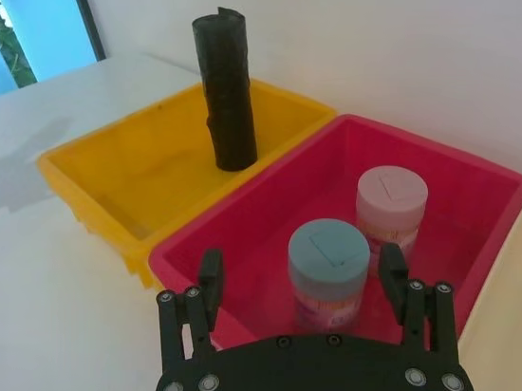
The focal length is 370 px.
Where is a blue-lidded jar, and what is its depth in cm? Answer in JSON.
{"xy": [328, 264], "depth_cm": 21.2}
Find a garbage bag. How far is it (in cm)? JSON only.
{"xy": [225, 87], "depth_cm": 34.5}
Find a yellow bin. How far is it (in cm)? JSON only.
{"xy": [83, 177], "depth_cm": 36.7}
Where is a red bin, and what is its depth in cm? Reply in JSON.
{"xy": [493, 183], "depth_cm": 29.1}
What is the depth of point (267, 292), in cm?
29.1
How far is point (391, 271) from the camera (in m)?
0.155
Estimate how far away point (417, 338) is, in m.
0.127
